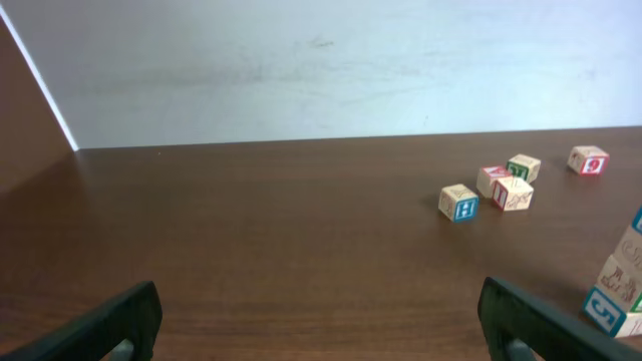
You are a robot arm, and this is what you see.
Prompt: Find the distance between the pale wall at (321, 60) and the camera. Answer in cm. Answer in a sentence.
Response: The distance between the lens and the pale wall at (321, 60) is 55.3 cm.

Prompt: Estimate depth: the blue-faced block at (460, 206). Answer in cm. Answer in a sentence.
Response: From the viewpoint of this photo, the blue-faced block at (460, 206) is 37.4 cm away.

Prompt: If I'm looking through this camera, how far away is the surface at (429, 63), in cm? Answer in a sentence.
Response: From where the picture was taken, the surface at (429, 63) is about 54.6 cm away.

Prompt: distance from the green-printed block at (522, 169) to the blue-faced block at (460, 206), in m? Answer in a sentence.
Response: In the real scene, the green-printed block at (522, 169) and the blue-faced block at (460, 206) are separated by 0.128 m, point to point.

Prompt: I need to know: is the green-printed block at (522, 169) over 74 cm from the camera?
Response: No.

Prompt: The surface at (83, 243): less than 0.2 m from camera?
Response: No.

